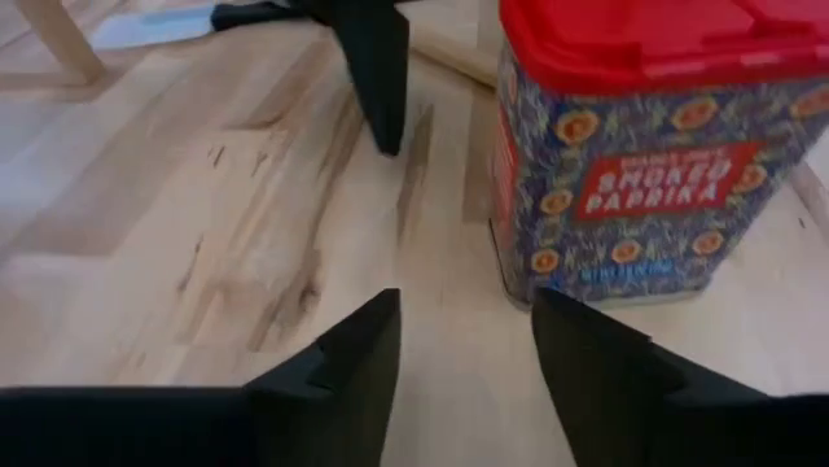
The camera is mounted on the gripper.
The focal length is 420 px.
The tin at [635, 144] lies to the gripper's right.
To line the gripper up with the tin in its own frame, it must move 44 millimeters up.
